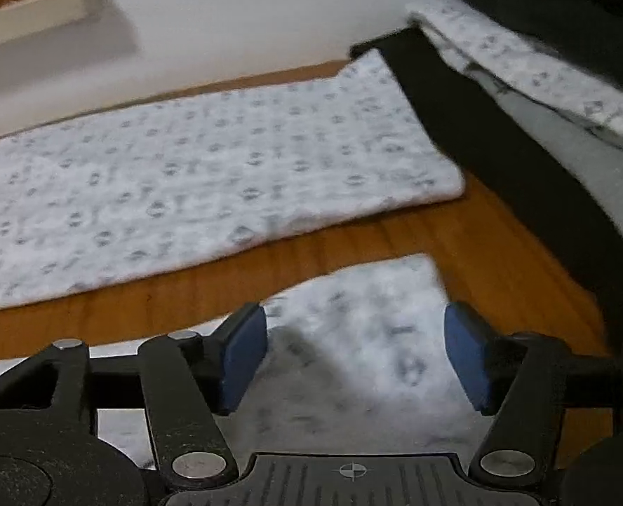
Question: Determine whether the point at 271,4 is positioned farther from the camera than the brown wooden table near 492,242. Answer yes or no.
Answer: yes

Question: Is the point at 393,122 in excess of 20 centimetres from the lens? Answer yes or no.
Answer: yes

Question: What is the distance between the camera and the point at 193,218? A rough figure will do. Write numbers in words.
Answer: twenty-five centimetres

Question: Depth to the point at 597,93, please. A rough figure will do. Write numbers in words.
Answer: twenty-one centimetres

Question: Am I right that the point at 545,133 is closer to the camera than the point at 66,158, or not? Answer yes or no.
Answer: yes

Question: What distance is the point at 500,206 from the camera at? A rough figure will do. Write numbers in words.
Answer: twenty-three centimetres

